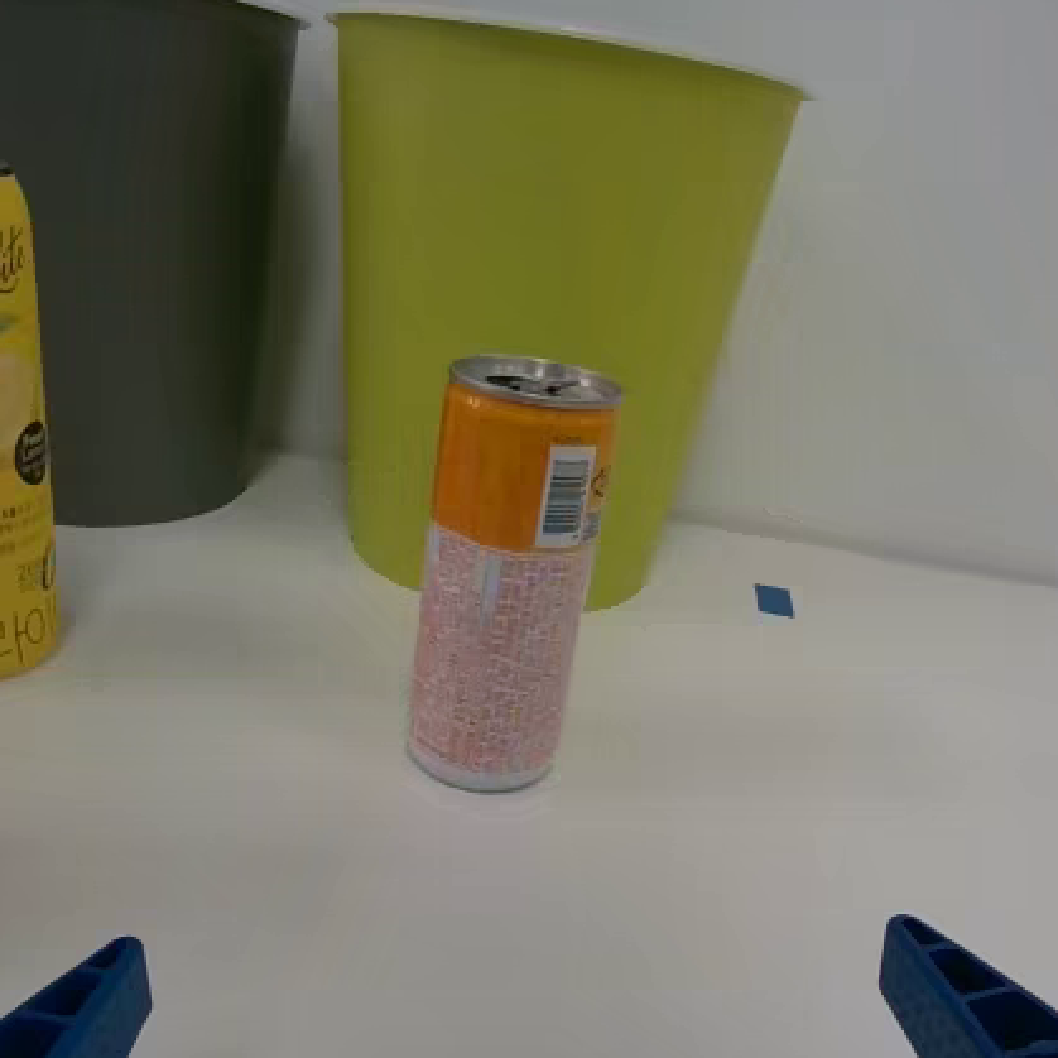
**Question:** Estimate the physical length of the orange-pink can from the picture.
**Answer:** about 13.9 cm

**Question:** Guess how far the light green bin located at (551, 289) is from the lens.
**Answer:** about 38.5 cm

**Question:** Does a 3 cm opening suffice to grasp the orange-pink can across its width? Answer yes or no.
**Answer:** no

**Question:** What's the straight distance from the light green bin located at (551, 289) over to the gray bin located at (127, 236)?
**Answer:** about 18.2 cm

